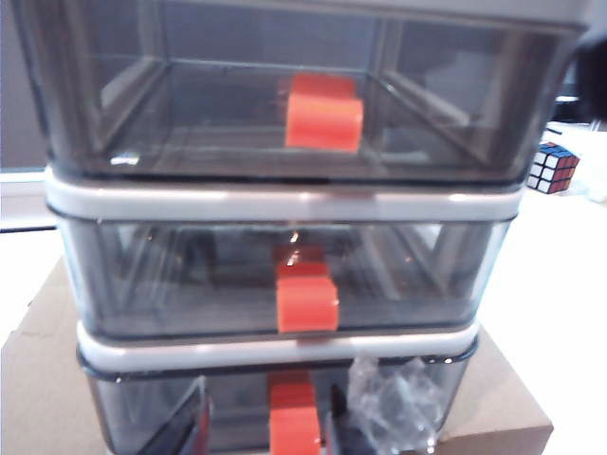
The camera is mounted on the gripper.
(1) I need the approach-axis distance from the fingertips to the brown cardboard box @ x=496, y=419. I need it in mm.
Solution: Approx. 57 mm.
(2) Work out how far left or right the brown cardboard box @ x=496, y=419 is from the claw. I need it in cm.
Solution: Right: 8.7 cm.
